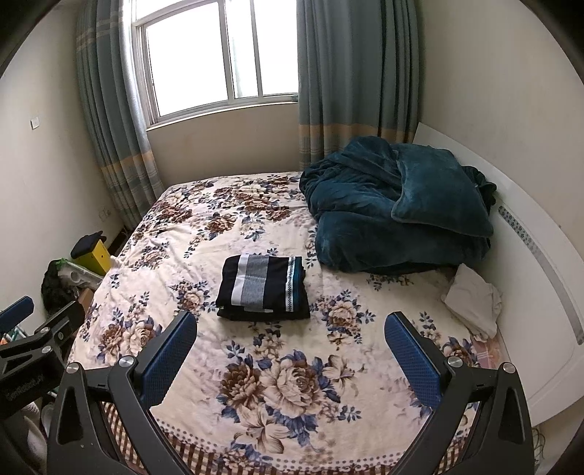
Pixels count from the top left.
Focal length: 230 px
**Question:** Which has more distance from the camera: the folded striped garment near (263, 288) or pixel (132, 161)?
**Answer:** Pixel (132, 161).

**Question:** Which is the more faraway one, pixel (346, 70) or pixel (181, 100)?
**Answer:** Pixel (181, 100).

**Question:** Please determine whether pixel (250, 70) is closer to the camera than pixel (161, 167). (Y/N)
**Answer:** Y.

